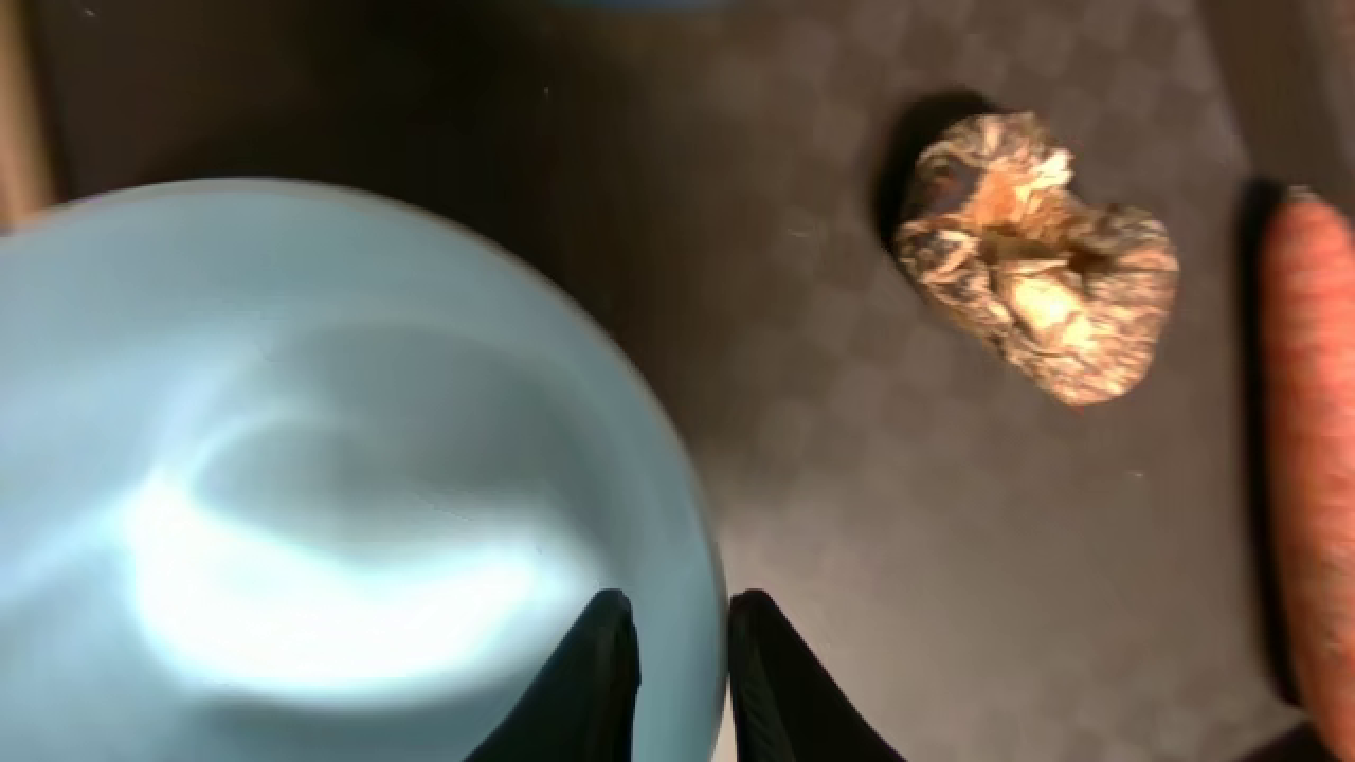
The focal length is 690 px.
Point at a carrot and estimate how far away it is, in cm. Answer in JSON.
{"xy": [1309, 250], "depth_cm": 15.1}
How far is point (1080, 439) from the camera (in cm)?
16.1
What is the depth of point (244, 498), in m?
0.124
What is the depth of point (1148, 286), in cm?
12.9
